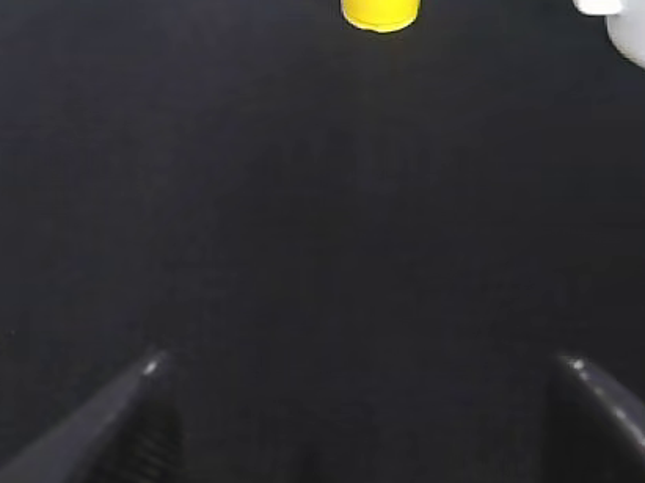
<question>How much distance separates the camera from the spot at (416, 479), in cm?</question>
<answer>28.5 cm</answer>
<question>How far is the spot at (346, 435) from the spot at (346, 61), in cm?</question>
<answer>22.8 cm</answer>
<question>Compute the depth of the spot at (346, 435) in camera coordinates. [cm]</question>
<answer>29.6 cm</answer>
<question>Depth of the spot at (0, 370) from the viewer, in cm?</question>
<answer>31.5 cm</answer>
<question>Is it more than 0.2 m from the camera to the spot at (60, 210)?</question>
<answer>yes</answer>
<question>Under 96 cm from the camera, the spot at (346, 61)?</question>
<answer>yes</answer>
